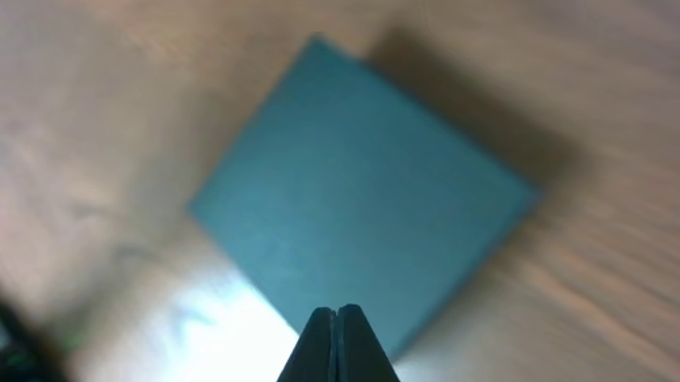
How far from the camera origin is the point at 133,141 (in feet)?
1.657

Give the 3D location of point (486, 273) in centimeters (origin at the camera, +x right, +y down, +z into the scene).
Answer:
(11.6, 6.5, 34.2)

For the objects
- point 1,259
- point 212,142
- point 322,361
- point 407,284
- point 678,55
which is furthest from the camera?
point 1,259

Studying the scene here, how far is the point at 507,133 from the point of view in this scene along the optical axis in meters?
0.348

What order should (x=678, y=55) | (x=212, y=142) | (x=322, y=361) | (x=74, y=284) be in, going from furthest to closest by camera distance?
(x=74, y=284) > (x=212, y=142) > (x=678, y=55) > (x=322, y=361)

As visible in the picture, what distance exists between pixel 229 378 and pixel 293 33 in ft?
1.159

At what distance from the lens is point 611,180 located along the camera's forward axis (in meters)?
0.318

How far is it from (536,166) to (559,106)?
5.0 cm

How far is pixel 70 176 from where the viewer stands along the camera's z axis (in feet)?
1.771

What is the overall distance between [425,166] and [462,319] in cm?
14.0

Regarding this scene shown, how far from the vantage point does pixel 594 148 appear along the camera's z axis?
32.4 centimetres

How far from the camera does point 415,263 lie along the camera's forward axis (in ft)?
0.919

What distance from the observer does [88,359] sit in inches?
19.27

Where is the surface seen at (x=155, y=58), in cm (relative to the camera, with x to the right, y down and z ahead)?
(-22.5, -16.2, 51.0)

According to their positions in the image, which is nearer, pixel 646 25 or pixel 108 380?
pixel 646 25

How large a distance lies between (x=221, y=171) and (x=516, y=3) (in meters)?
0.286

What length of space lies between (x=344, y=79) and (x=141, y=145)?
304 mm

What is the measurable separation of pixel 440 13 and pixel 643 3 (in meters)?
0.154

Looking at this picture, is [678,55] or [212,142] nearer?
[678,55]

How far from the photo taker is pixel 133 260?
48.1 cm

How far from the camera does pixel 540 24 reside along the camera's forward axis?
0.349 m

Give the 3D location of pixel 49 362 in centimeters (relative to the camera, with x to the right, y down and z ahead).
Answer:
(-35.5, 21.0, 51.2)
